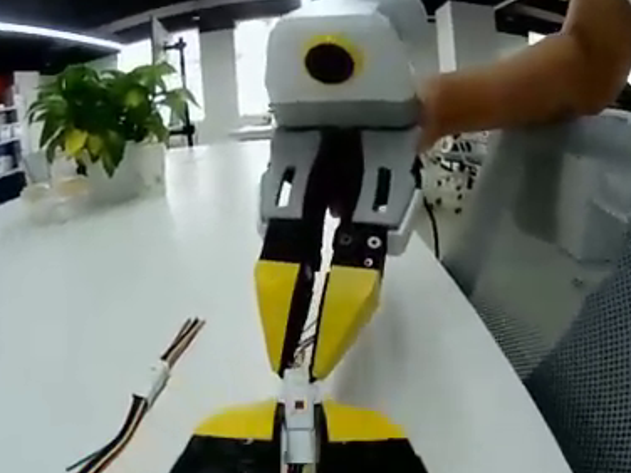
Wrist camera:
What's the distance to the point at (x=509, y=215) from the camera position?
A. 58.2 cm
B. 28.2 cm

B

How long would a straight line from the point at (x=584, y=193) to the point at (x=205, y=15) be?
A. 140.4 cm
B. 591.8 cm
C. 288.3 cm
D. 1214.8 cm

B

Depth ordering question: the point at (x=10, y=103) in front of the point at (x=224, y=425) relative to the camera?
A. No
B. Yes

A

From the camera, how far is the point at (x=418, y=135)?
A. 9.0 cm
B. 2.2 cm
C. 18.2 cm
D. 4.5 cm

C

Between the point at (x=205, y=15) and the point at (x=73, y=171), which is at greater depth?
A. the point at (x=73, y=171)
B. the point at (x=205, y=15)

B

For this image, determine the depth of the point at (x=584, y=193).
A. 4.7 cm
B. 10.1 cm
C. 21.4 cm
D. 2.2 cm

C

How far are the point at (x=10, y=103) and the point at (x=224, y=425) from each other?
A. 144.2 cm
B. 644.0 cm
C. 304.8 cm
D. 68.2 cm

B

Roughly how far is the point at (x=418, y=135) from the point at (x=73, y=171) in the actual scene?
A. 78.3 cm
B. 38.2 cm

A

